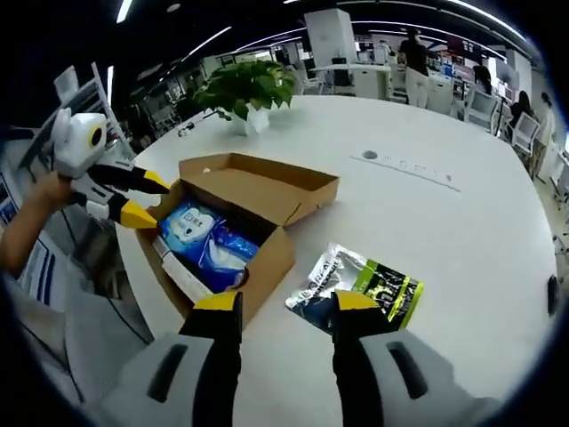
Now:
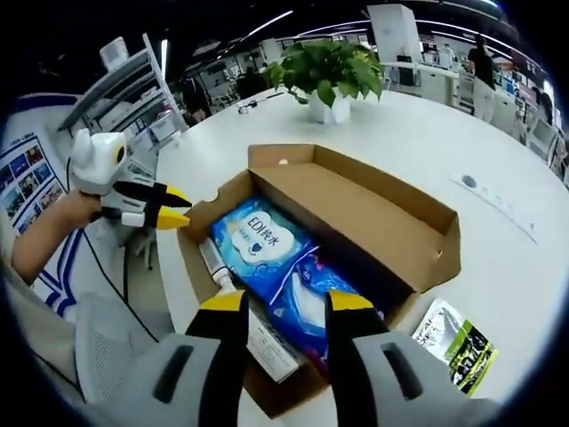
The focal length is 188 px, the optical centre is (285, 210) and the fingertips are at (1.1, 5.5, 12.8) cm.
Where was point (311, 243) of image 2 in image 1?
[222, 218]
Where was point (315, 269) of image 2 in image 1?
[227, 236]
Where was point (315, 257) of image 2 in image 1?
[226, 228]
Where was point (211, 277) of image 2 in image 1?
[161, 260]
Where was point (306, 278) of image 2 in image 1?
[220, 242]
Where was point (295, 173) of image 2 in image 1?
[214, 176]
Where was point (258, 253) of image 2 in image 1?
[190, 234]
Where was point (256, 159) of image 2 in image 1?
[185, 170]
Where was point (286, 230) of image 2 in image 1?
[208, 216]
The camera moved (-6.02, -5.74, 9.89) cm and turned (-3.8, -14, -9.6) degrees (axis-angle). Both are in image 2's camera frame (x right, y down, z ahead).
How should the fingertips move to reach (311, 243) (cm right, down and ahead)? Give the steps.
Same point in image 1: (222, 218)
Lens distortion: small
With the camera's turn undone = (222, 218) rotated by (3.8, 14, 9.6) degrees = (270, 199)
Disparity in y = 199 - 243 = -44 px
Pixels from centre = 199 - 210 = -11 px
Depth = (focal length * move down - pixels from centre * move ahead) / disparity = (188 * (-5.74) - (-11) * 9.89) / (-44) = (-1079.12 - (-108.79)) / (-44) = -970.33 / (-44) = 22.1 cm
Right of the camera = (x - centre x) * depth / focal length = (311 - 285) * 22.1 / 188 = 3.1 cm
Down from the camera = (y - centre y) * depth / focal length = (243 - 210) * 22.1 / 188 = 3.9 cm
Offset = (right, down, depth) - fingertips = (3.1, 3.9, 22.1) - (1.1, 5.5, 12.8) = (2.0, -1.6, 9.3) cm
Would closing now pinch that exact spot? no
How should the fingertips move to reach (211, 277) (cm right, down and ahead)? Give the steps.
Same point in image 1: (161, 260)
Lens distortion: noticeable, but triangulation still works here
With the camera's turn undone = (161, 260) rotated by (3.8, 14, 9.6) degrees = (215, 227)
Disparity in y = 227 - 277 = -50 px
Pixels from centre = 227 - 210 = 17 px
Depth = (focal length * move down - pixels from centre * move ahead) / disparity = (188 * (-5.74) - 17 * 9.89) / (-50) = (-1079.12 - 168.13) / (-50) = -1247.25 / (-50) = 24.9 cm
Right of the camera ≈ -11.0 cm
Down from the camera ≈ 10.0 cm
Offset = (right, down, depth) - fingertips = (-11.0, 10.0, 24.9) - (1.1, 5.5, 12.8) = (-12.1, 4.5, 12.1) cm
Would closing now pinch that exact spot? no
